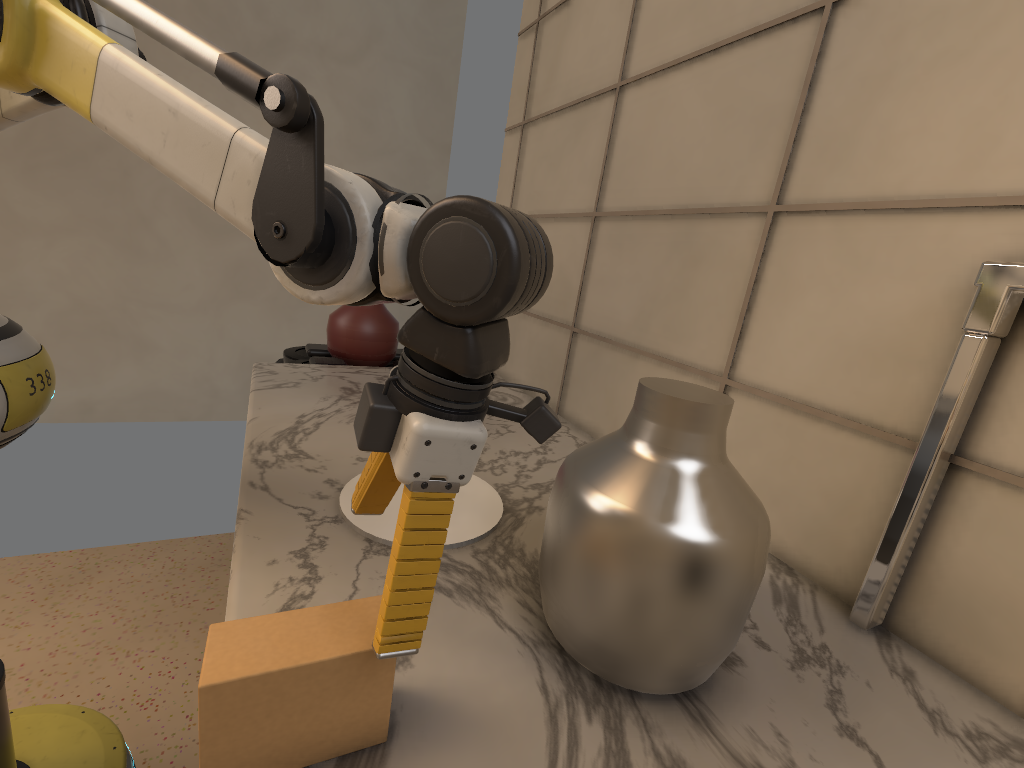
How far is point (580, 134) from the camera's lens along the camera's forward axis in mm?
1274

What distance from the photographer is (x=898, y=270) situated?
625 mm

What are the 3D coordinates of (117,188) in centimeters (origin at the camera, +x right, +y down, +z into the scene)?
(-214.2, -106.2, 252.5)

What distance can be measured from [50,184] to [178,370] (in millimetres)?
1111

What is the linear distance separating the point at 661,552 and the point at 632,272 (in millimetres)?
798

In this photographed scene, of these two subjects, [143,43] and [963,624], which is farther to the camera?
[143,43]

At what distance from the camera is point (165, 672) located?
135.4 cm

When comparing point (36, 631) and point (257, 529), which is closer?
point (257, 529)

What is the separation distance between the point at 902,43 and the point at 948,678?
0.815 meters

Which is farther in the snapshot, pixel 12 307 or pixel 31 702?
pixel 12 307

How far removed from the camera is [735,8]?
2.805 feet

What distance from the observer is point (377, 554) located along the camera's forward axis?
0.613 m

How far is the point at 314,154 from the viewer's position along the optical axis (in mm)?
245

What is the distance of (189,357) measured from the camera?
2900 mm

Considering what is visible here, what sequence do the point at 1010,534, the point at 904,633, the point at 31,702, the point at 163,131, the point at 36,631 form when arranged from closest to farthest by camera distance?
the point at 163,131
the point at 1010,534
the point at 904,633
the point at 31,702
the point at 36,631

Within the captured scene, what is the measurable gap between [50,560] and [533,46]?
246.9 centimetres

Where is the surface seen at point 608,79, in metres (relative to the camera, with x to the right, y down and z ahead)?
(0.243, -0.768, 1.173)

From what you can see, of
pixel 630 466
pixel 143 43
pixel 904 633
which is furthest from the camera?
pixel 143 43

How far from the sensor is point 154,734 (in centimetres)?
119.0

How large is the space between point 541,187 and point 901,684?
1.372 m

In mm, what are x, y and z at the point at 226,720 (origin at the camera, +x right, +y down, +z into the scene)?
(-194, 229, 316)

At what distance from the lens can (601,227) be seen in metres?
1.184

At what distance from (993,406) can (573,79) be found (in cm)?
123.3
